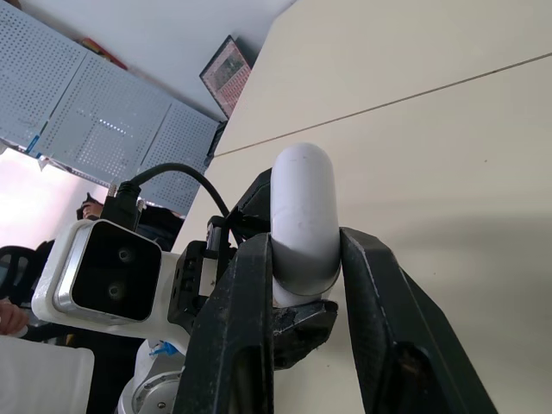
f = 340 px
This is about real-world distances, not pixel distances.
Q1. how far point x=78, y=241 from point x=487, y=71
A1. 10.5 inches

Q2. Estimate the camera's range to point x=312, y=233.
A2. 3.5 inches

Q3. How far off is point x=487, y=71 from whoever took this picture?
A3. 8.9 inches

